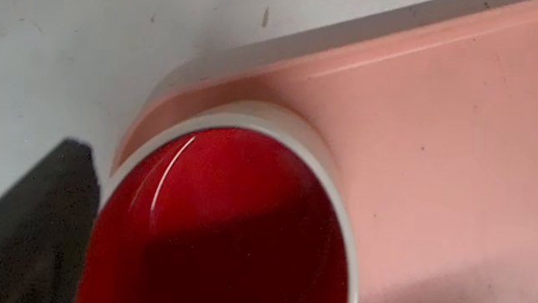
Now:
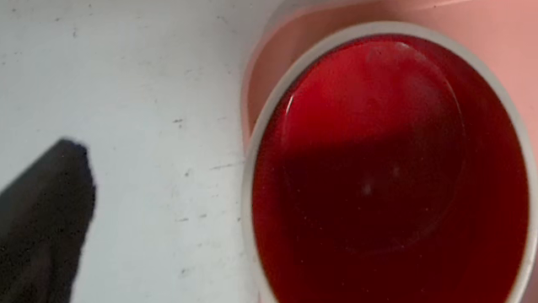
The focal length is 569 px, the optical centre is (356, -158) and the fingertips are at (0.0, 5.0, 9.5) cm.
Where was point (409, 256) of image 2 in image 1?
out of view
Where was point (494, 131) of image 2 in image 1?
[334, 212]
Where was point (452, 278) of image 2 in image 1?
out of view
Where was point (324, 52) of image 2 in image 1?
[162, 144]
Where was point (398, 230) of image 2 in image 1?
out of view
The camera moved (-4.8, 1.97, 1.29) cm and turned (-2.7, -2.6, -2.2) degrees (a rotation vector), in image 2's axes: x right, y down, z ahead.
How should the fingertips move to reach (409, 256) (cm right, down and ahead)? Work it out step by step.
Same point in image 1: out of view, so can't triangulate
Estimated depth ≈ 21.3 cm
Right of the camera ≈ 2.0 cm
Down from the camera ≈ 14.5 cm
Offset = (right, down, depth) - fingertips = (2.0, 14.5, 21.3) - (0.0, 5.0, 9.5) = (2.0, 9.5, 11.8) cm
Between the fingers? no
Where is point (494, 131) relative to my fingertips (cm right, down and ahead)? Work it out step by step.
Same point in image 1: (334, 212)
Lens distortion: small
Corrected for the turn = (334, 212) rotated by (2.7, 2.6, 2.2) degrees = (347, 174)
Shift in x = 347 - 494 = -147 px
Pixels from centre = 347 - 356 = -9 px
Depth = (focal length * move right - pixels from centre * move ahead) / shift = (569 * (-4.8) - (-9) * 1.29) / (-147) = (-2731.2 - (-11.61)) / (-147) = -2719.59 / (-147) = 18.5 cm
Right of the camera ≈ 4.5 cm
Down from the camera ≈ 8.8 cm
Offset = (right, down, depth) - fingertips = (4.5, 8.8, 18.5) - (0.0, 5.0, 9.5) = (4.5, 3.8, 9.0) cm
Between the fingers? no
